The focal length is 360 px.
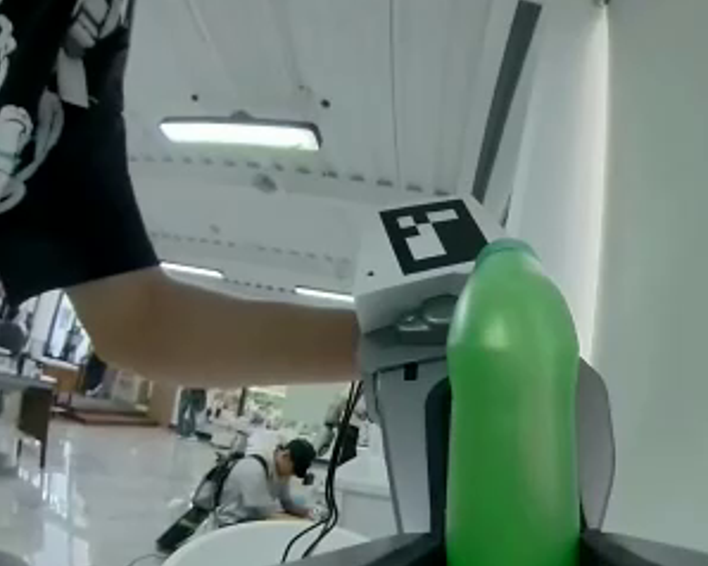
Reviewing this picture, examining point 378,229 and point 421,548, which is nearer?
point 421,548

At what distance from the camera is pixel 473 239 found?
187 mm

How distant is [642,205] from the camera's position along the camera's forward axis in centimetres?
44.2

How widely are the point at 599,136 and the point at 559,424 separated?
2.843ft

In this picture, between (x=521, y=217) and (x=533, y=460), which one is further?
(x=521, y=217)

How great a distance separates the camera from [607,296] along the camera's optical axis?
20.19 inches

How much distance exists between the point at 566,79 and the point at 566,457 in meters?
1.026

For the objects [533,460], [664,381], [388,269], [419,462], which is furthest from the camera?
[664,381]

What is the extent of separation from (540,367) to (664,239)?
45.5 centimetres

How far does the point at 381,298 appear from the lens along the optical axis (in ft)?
0.606

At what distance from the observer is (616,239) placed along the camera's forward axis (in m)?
0.518

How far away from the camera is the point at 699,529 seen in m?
0.171

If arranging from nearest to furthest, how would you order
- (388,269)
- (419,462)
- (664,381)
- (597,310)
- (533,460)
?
(533,460), (419,462), (388,269), (664,381), (597,310)

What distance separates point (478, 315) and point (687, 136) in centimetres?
50.8

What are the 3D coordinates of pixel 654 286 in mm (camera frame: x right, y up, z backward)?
(385, 12, -363)

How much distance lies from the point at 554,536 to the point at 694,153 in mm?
504

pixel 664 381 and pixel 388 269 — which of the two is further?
pixel 664 381

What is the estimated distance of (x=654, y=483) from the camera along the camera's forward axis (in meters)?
0.261

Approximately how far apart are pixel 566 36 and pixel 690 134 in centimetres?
74.3

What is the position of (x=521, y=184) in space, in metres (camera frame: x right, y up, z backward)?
(0.341, 0.226, -0.720)

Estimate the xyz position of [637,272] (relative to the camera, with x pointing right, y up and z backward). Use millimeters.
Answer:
(405, 34, -418)

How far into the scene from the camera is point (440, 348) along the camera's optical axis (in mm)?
168

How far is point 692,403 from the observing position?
0.236 m
